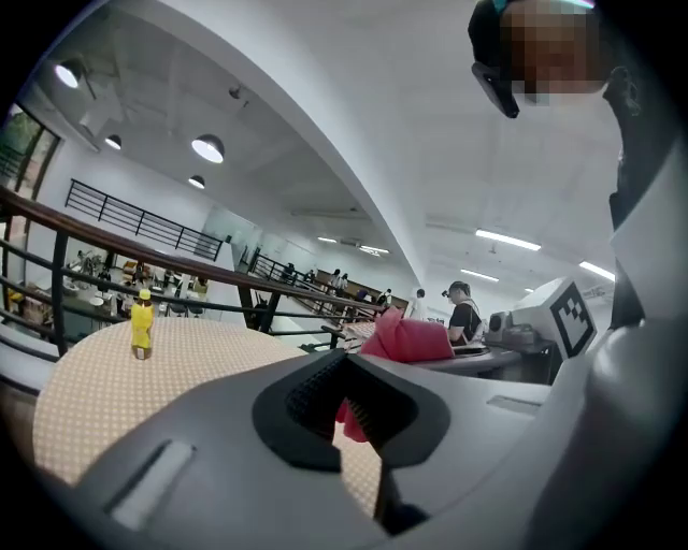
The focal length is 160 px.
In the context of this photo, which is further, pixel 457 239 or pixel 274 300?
pixel 457 239

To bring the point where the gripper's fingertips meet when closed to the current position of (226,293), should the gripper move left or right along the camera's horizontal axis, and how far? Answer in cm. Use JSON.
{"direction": "left", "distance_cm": 336.6}

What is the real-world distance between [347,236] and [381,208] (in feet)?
19.121

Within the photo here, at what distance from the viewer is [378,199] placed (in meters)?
2.067

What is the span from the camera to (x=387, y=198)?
2.318 metres

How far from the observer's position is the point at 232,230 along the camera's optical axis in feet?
21.370

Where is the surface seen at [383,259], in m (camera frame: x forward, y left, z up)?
(7.615, -1.950, 0.599)

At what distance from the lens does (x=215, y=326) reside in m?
0.675

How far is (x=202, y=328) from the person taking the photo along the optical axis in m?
0.596

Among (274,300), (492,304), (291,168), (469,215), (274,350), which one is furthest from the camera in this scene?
(492,304)

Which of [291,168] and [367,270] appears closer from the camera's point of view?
[291,168]

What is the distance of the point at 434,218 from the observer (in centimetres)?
432.8

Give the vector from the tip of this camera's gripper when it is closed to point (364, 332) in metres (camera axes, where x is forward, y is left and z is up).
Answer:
(1.692, -0.252, -0.652)

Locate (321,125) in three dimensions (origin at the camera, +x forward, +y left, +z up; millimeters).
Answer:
(1067, 171, 1222)

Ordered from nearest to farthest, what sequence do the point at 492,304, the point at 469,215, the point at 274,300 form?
1. the point at 274,300
2. the point at 469,215
3. the point at 492,304

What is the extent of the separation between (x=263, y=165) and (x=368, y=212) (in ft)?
15.099

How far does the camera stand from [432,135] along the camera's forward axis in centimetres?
207.9

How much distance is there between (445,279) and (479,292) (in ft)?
5.108

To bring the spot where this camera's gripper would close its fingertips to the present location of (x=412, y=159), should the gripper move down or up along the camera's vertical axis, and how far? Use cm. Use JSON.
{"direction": "up", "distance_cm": 231.3}

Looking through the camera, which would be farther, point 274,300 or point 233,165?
point 233,165

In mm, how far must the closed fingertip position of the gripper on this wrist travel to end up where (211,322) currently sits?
917

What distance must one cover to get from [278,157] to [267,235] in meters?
4.246

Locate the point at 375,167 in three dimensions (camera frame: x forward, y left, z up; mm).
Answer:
(1902, -438, 1389)

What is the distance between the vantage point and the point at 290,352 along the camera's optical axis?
76.4cm

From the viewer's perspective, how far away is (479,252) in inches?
188.07

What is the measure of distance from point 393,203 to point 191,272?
2.770m

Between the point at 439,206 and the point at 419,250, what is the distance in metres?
1.619
